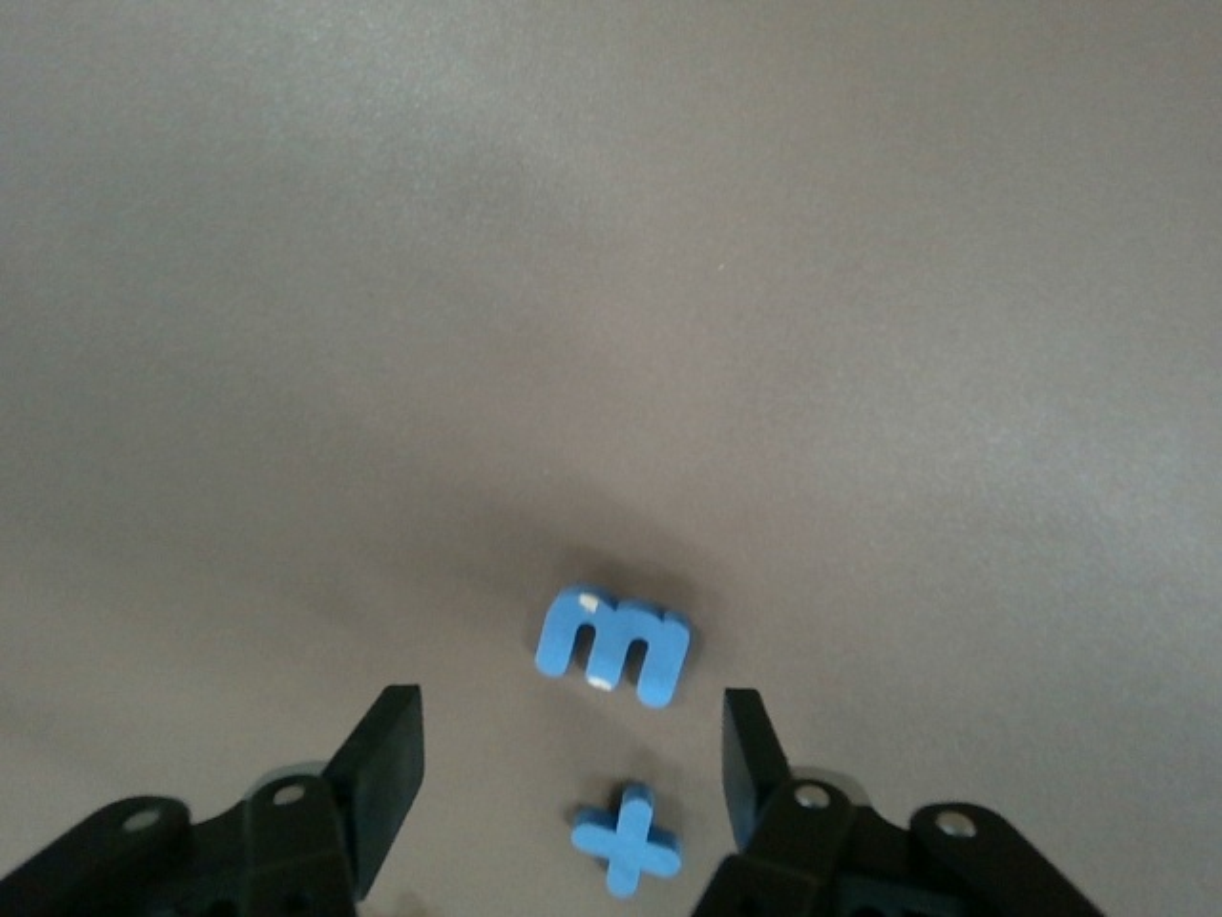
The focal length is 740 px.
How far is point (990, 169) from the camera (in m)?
0.167
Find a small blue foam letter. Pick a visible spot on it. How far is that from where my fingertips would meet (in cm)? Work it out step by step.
Where the fingertips would meet: pixel (570, 746), depth ≈ 16.4 cm
Small blue foam letter: pixel (621, 625), depth ≈ 18.6 cm
Forward = object depth - fingertip depth = 18.6 - 16.4 = 2.2 cm
Right of the fingertips ≈ 1.1 cm
Down from the fingertips ≈ -2.2 cm
Total distance = √(forward² + right² + down²) = √(2.2² + 1.1² + (-2.2)²) = 3.3 cm
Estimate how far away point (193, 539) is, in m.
0.202
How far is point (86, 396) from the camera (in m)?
0.198
